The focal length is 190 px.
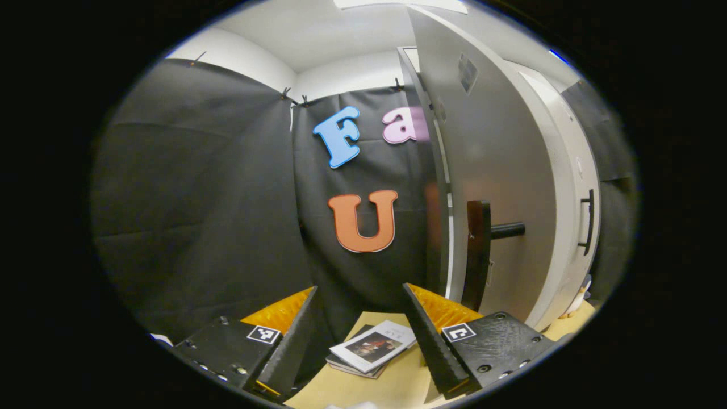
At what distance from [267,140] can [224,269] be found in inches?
25.88

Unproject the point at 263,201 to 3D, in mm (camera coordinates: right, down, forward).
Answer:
(-419, -26, 689)

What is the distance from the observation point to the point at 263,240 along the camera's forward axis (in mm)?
662

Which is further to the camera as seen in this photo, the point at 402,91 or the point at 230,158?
the point at 402,91

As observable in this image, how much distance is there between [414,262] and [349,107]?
0.966 m

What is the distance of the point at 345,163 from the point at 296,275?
675 millimetres

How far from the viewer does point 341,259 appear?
2.903 ft

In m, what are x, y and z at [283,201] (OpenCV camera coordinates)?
(-0.372, -0.028, 0.789)

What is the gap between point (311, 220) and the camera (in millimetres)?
904

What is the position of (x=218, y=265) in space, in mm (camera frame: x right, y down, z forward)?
(-509, 235, 457)

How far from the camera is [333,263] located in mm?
892

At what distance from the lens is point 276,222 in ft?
2.417

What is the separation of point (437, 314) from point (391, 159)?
0.819 metres

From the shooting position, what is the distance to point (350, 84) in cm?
92.2

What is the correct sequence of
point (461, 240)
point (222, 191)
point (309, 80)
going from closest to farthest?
point (461, 240), point (222, 191), point (309, 80)

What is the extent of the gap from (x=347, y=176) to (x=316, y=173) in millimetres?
166

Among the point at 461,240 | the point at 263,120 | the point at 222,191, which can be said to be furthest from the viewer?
the point at 263,120

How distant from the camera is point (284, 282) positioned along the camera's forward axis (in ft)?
2.332

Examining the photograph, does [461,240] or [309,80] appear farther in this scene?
[309,80]

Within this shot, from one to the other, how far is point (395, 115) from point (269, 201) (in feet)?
2.521

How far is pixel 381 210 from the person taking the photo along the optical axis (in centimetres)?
85.0

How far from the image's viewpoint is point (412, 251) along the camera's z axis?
2.696ft
